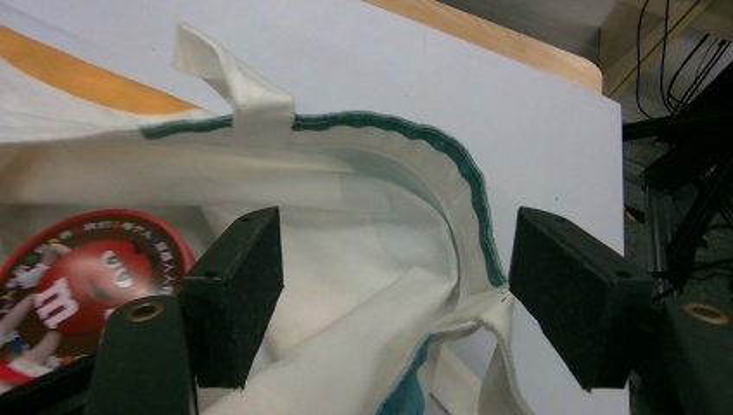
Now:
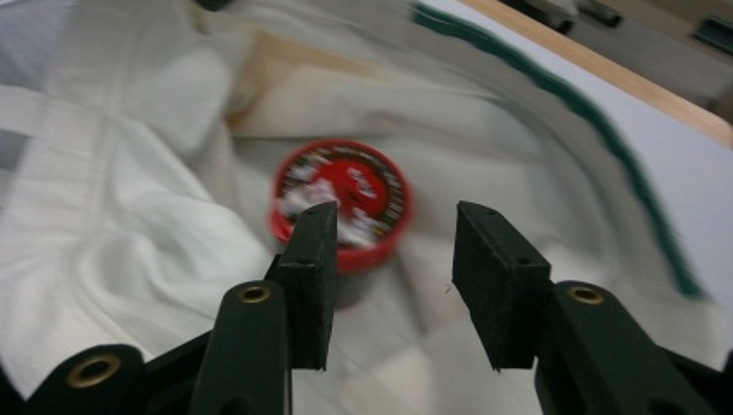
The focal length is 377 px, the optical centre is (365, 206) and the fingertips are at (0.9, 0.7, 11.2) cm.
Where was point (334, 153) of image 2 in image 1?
[81, 233]
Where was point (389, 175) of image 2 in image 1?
[160, 246]
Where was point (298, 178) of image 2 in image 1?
[22, 287]
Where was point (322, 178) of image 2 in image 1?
[58, 279]
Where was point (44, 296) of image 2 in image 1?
out of view
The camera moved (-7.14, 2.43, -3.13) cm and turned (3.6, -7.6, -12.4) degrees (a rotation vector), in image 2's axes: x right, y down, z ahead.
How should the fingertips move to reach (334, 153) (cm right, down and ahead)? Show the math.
Match in image 1: (81, 233)
Lens distortion: small
With the camera's turn undone = (81, 233) rotated by (-3.6, 7.6, 12.4) degrees = (150, 202)
Parallax in x = 150 − 334 = -184 px
Pixels from centre = 150 − 365 = -215 px
Depth = (focal length × move right − pixels from centre × move ahead) / parallax = (377 × (-7.14) − (-215) × (-3.13)) / (-184) = (-2691.78 − 672.95) / (-184) = -3364.73 / (-184) = 18.3 cm
Right of the camera = (x − centre x) × depth / focal length = (334 − 365) × 18.3 / 377 = -1.5 cm
Down from the camera = (y − centre y) × depth / focal length = (153 − 206) × 18.3 / 377 = -2.6 cm
From the fingertips = (right, down, depth) − fingertips = (-1.5, -2.6, 18.3) − (0.9, 0.7, 11.2) = (-2.4, -3.3, 7.1) cm
Is that point where the fingertips would close? no
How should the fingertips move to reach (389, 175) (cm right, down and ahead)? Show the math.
Match in image 1: (160, 246)
Lens distortion: small
With the camera's turn undone = (160, 246) rotated by (-3.6, 7.6, 12.4) degrees = (214, 229)
Parallax in x = 214 − 389 = -175 px
Pixels from centre = 214 − 365 = -151 px
Depth = (focal length × move right − pixels from centre × move ahead) / parallax = (377 × (-7.14) − (-151) × (-3.13)) / (-175) = (-2691.78 − 472.63) / (-175) = -3164.41 / (-175) = 18.1 cm
Right of the camera = (x − centre x) × depth / focal length = (389 − 365) × 18.1 / 377 = 1.2 cm
Down from the camera = (y − centre y) × depth / focal length = (175 − 206) × 18.1 / 377 = -1.5 cm
From the fingertips = (right, down, depth) − fingertips = (1.2, -1.5, 18.1) − (0.9, 0.7, 11.2) = (0.3, -2.2, 6.9) cm
Is that point where the fingertips would close? no
